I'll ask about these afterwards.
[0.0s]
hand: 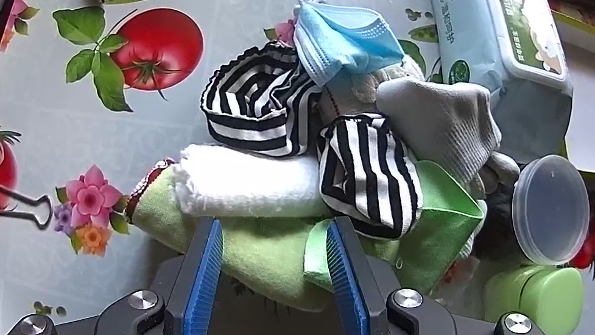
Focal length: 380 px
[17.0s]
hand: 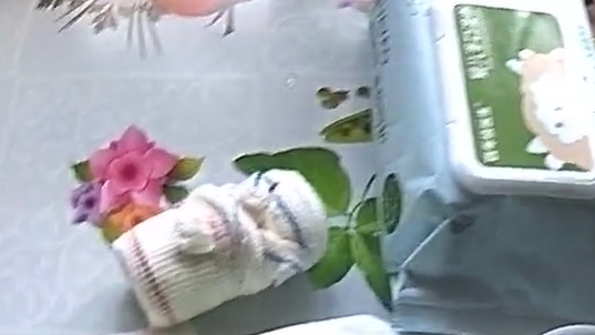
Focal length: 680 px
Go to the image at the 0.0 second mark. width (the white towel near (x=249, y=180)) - 1.2 in
